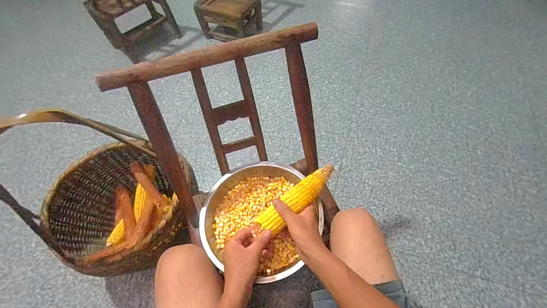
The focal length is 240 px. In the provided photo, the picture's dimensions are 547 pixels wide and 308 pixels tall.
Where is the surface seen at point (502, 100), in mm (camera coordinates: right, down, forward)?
(1033, -241, 1087)

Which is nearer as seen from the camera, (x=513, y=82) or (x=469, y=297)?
(x=469, y=297)

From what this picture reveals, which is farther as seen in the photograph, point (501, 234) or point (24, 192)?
point (24, 192)

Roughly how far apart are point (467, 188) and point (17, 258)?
1731mm

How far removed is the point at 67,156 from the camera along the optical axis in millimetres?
1121

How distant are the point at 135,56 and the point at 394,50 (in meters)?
1.419

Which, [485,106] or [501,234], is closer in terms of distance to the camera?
[501,234]

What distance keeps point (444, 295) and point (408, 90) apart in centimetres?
86.2

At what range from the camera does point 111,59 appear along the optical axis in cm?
153.2

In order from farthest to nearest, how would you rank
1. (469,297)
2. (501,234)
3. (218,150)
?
(501,234)
(469,297)
(218,150)

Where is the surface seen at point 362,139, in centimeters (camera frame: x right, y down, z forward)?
(39.0, -6.4, 106.1)

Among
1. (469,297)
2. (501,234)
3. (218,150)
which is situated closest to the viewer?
(218,150)

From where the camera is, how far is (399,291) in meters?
0.411

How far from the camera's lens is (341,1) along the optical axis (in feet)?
5.343

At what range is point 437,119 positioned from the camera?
42.21 inches

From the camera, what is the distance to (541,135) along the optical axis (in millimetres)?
982

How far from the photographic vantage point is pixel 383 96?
116.8 cm

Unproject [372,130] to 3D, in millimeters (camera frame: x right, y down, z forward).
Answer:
(441, -103, 1077)

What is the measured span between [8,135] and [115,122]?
0.457 m

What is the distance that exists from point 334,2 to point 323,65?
25.38 inches

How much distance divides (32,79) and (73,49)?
307 mm

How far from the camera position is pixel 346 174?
0.987 m

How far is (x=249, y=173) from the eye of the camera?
0.670m
